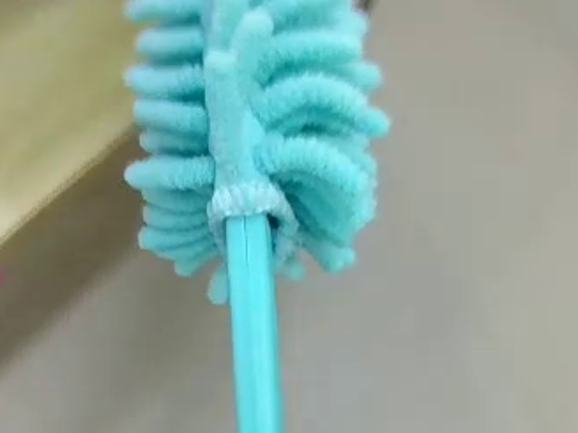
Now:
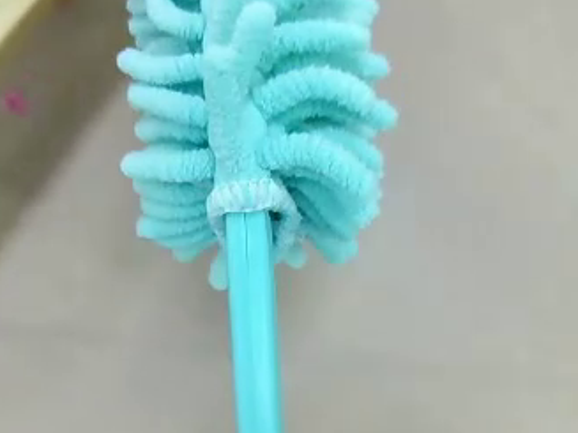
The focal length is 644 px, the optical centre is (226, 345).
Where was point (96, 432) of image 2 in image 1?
out of view
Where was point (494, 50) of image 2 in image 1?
[487, 308]
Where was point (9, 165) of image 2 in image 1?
out of view
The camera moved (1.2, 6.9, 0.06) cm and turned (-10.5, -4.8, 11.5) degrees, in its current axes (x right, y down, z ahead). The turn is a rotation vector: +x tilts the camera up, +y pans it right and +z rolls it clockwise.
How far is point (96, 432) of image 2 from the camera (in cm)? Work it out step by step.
Match in image 1: out of view, so can't triangulate
Estimated depth ≈ 40.7 cm
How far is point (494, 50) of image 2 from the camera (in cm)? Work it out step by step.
Match in image 1: (487, 308)
Lens distortion: too large to triangulate
Estimated depth ≈ 39.9 cm
